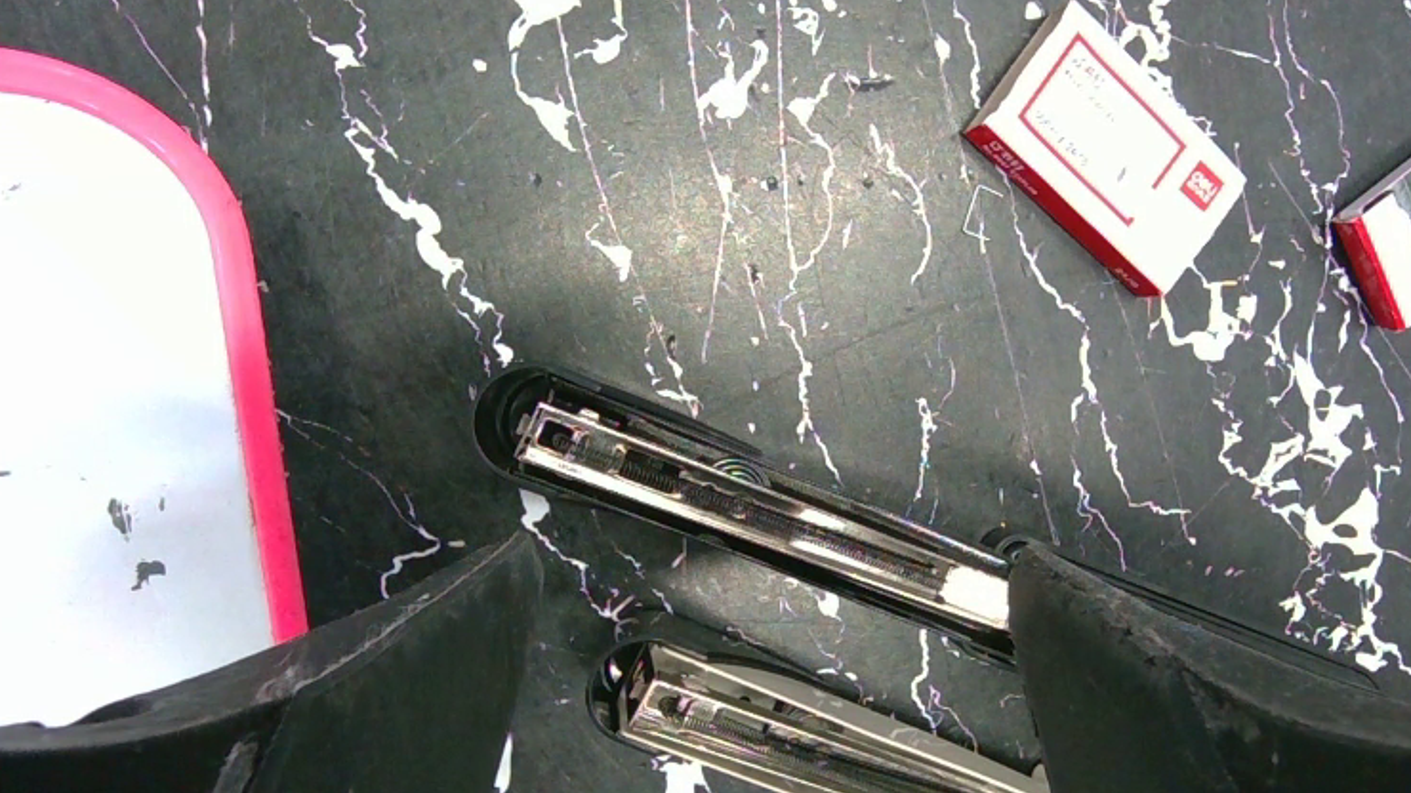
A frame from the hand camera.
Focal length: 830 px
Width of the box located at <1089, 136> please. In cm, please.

4.1 centimetres

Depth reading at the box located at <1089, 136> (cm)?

20.7 centimetres

